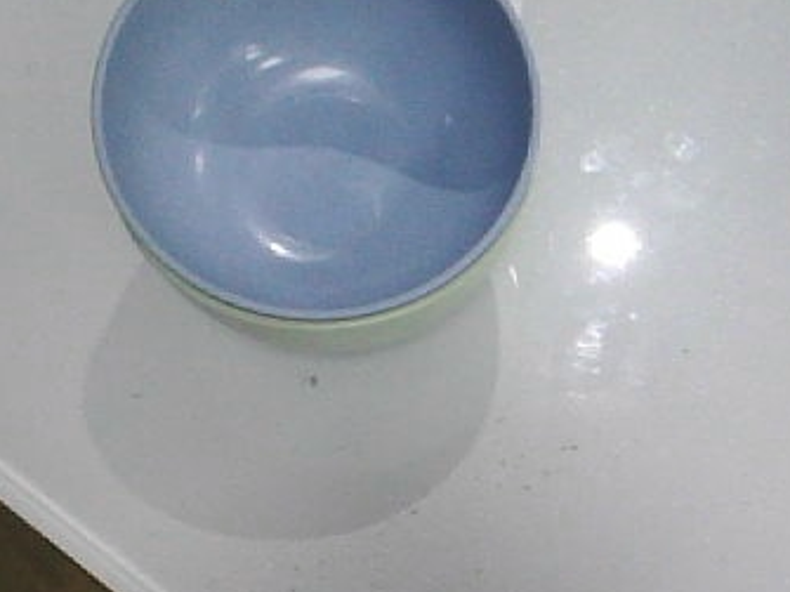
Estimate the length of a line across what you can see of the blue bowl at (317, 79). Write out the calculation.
True size ≈ 13.4 cm
Edges: (95, 113), (534, 113)
Apparent size = 534 − 95 = 439 px
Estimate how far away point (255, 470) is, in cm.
38.5
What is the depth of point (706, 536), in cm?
37.5
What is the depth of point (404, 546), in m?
0.374
